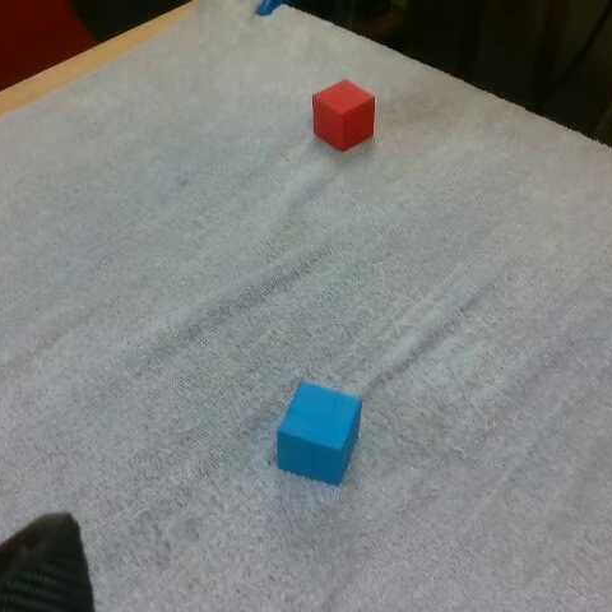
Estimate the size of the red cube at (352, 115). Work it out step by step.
Physical size ≈ 5.0 cm
Edges: (313, 115), (375, 115)
Size in the image = 375 - 313 = 62 px
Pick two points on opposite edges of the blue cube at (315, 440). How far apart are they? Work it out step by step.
Physical size ≈ 5.0 cm
Edges: (304, 476), (331, 389)
Size in the image = √((331 - 304)² + (476 - 389)²) = 91 px
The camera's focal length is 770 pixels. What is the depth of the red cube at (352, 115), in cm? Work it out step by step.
Depth = focal length × physical size / size in the image = 770 × 5.0 / 62 = 62.1 cm
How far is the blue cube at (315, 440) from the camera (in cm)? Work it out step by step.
Depth = focal length × physical size / size in the image = 770 × 5.0 / 91 = 42.3 cm
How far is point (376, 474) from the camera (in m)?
0.44
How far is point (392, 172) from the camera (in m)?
0.61
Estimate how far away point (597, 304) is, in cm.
52.4
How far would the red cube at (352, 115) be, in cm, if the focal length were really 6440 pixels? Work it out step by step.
Depth = focal length × physical size / size in the image = 6440 × 5.0 / 62 = 519.4 cm
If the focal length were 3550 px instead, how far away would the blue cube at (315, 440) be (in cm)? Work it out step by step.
Depth = focal length × physical size / size in the image = 3550 × 5.0 / 91 = 195.1 cm
